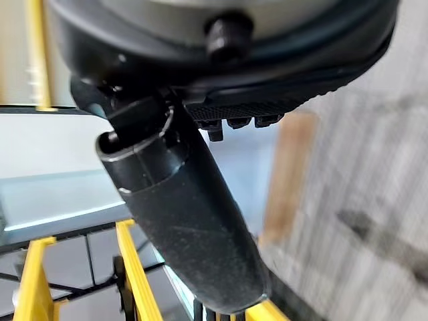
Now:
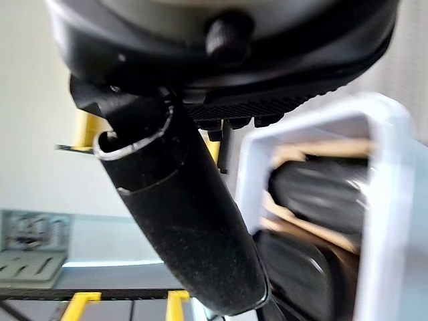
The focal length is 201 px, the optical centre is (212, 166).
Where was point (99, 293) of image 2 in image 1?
[54, 237]
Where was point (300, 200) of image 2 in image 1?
hidden
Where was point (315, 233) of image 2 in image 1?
hidden
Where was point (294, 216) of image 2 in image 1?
hidden
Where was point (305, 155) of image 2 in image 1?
hidden
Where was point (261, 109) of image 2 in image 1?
on the gripper
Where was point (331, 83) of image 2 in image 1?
on the gripper
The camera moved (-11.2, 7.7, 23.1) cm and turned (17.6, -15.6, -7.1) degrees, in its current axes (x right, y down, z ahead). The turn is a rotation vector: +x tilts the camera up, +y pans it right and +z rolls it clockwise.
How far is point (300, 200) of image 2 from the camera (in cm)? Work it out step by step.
Same point in image 1: hidden, so can't triangulate
Depth by eye ≈ 42.6 cm
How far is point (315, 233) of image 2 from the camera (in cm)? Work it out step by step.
Same point in image 1: hidden, so can't triangulate
Depth by eye ≈ 38.4 cm
